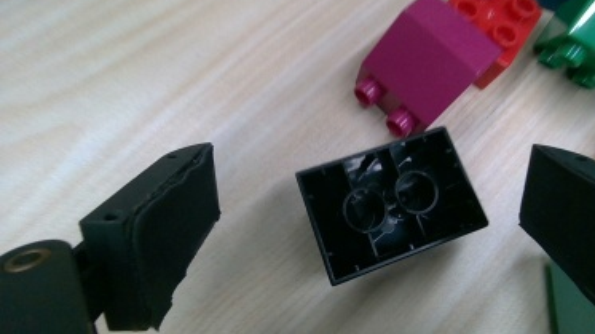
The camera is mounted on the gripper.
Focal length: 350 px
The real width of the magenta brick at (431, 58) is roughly 4.0 centimeters.
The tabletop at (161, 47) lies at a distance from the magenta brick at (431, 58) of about 10.1 centimeters.
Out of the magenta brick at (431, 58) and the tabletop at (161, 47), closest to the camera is the magenta brick.
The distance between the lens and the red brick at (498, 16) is 12.8 centimeters.
